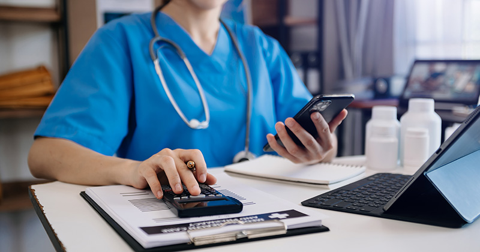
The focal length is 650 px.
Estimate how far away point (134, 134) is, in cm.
119.2
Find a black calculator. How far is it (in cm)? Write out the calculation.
Pixel: (200, 202)
Endpoints: (163, 198), (242, 206)
Span in the image = √((242 − 163)² + (206 − 198)²) = 79 px
True span ≈ 9.4 cm
Distance = focal length × true span ÷ span in the image = 650 × 9.4 ÷ 79 = 77.3 cm
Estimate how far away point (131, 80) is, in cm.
118.4
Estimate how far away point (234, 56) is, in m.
1.30
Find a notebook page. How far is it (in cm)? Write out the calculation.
Pixel: (296, 170)
Endpoints: (225, 167), (363, 171)
Span in the image = √((363 − 225)² + (171 − 167)²) = 138 px
True span ≈ 21.5 cm
Distance = focal length × true span ÷ span in the image = 650 × 21.5 ÷ 138 = 101.3 cm
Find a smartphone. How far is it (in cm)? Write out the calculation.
Pixel: (316, 105)
Endpoints: (263, 150), (351, 93)
Span in the image = √((351 − 263)² + (150 − 93)²) = 105 px
True span ≈ 15.0 cm
Distance = focal length × true span ÷ span in the image = 650 × 15.0 ÷ 105 = 92.9 cm
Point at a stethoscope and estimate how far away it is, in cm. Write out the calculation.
Pixel: (202, 95)
Endpoints: (150, 18), (254, 158)
Span in the image = √((254 − 150)² + (158 − 18)²) = 174 px
True span ≈ 31.7 cm
Distance = focal length × true span ÷ span in the image = 650 × 31.7 ÷ 174 = 118.4 cm
